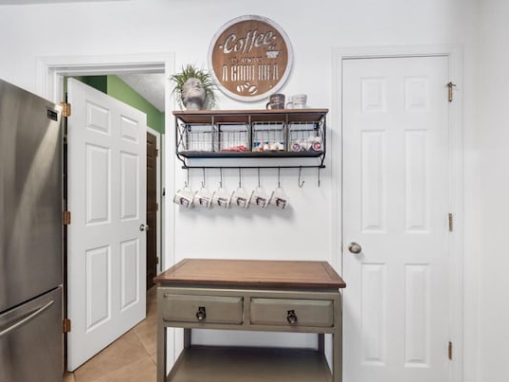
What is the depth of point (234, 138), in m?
1.731
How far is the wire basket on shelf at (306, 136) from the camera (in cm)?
162.6
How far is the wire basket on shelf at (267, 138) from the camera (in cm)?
169.9
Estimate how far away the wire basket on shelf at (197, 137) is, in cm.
174.5
